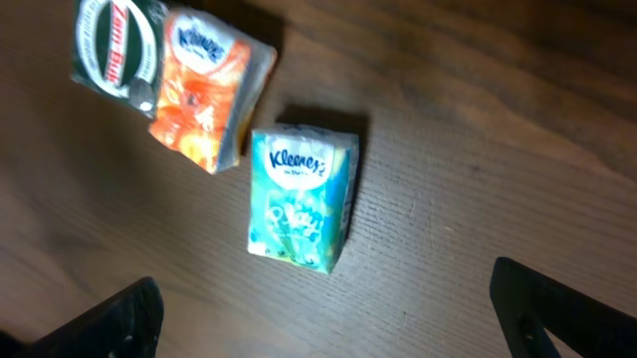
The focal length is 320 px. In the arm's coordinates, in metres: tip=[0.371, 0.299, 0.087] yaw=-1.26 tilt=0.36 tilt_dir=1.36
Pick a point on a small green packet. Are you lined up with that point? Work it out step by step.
Small green packet: at (117, 31)
Where the gripper would land: (368, 199)
Offset right in the image ≈ -0.135 m
Offset up in the image ≈ 0.090 m
Image right, in the arm's axes = (cos(yaw), sin(yaw)) = (cos(-1.26), sin(-1.26)) = (0.306, -0.952)
Image up, in the arm's axes = (-sin(yaw), cos(yaw)) = (0.952, 0.306)
Move = offset right × image right + offset up × image up = -0.135 × (0.306, -0.952) + 0.090 × (0.952, 0.306) = (0.044, 0.156) m
Goal = tip + move = (0.371, 0.299) + (0.044, 0.156) = (0.415, 0.455) m
Distance to move = √(0.044² + 0.156²) = 0.162 m
Lined up (within 0.02 m)? 0.162 ≥ 0.02, so no
